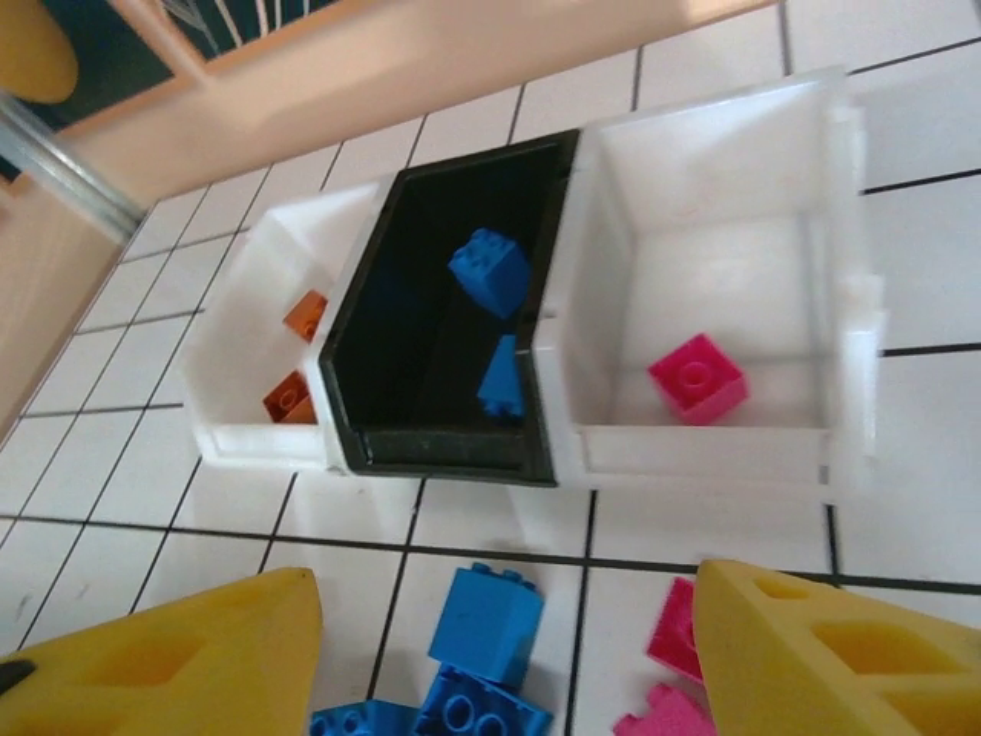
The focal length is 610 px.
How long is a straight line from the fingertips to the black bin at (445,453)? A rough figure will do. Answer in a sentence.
The distance separating the black bin at (445,453) from the fingertips is 21 centimeters.
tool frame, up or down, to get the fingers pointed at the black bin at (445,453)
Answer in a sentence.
In the gripper frame, pointing straight at the black bin at (445,453) requires the gripper to move down.
